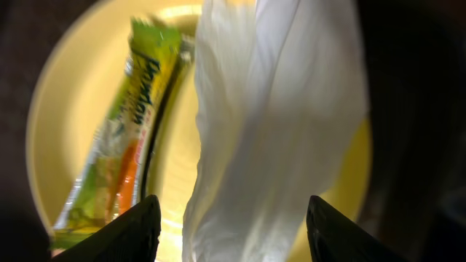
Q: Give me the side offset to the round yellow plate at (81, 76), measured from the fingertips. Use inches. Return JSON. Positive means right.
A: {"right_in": -3.6}
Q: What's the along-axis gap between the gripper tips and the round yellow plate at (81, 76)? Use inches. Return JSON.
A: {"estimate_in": 2.8}
